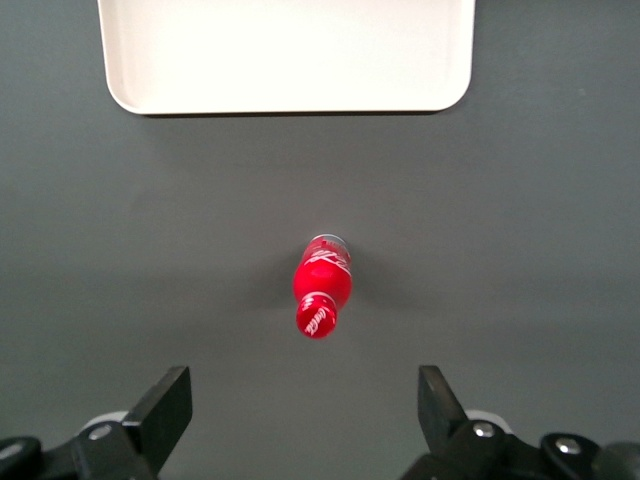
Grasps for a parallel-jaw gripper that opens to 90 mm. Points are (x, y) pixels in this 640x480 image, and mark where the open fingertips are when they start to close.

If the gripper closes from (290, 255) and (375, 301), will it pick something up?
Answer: No

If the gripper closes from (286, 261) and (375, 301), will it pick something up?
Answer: No

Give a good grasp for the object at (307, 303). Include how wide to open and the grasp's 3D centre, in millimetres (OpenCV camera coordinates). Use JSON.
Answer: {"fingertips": [[286, 293], [351, 299]], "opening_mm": 51, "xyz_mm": [-4, 44, 301]}

